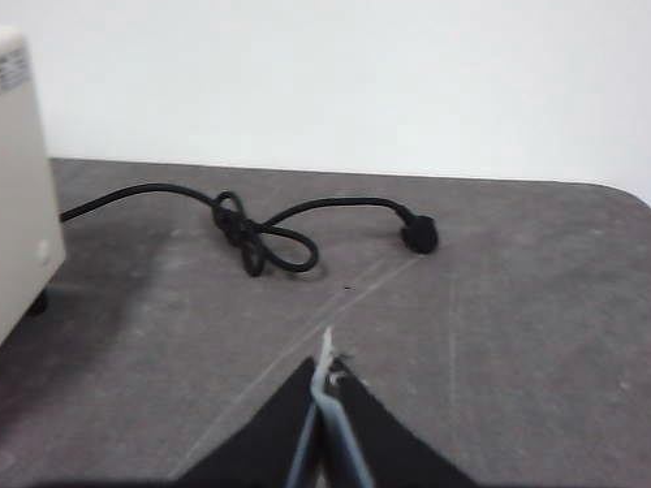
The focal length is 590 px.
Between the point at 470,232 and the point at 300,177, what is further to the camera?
the point at 300,177

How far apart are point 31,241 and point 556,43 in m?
0.587

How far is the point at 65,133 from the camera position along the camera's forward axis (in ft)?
2.441

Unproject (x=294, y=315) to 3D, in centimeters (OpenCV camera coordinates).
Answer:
(-2.5, 5.8, 46.9)

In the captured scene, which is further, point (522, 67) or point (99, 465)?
point (522, 67)

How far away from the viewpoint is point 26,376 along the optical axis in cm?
38.8

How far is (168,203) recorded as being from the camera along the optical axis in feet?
2.106

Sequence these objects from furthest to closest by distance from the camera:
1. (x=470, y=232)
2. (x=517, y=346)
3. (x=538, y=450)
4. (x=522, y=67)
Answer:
(x=522, y=67), (x=470, y=232), (x=517, y=346), (x=538, y=450)

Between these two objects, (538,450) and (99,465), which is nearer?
(99,465)

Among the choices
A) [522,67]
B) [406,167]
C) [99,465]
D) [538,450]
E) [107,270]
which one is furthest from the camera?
[406,167]

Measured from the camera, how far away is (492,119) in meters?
0.725

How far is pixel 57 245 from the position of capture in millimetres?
453

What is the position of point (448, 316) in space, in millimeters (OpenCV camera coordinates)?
(100, 60, 478)

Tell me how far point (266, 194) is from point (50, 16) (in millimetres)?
315

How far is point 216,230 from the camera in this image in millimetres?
593

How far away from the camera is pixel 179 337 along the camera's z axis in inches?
17.09

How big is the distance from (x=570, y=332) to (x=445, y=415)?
0.502 feet

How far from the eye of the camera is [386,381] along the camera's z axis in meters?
0.403

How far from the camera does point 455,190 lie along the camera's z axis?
72.5cm

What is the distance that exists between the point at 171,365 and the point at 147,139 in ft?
1.382

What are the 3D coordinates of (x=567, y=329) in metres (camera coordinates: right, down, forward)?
(0.192, 0.069, 0.468)

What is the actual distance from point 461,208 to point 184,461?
44.8 centimetres

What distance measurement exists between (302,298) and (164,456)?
0.620 feet
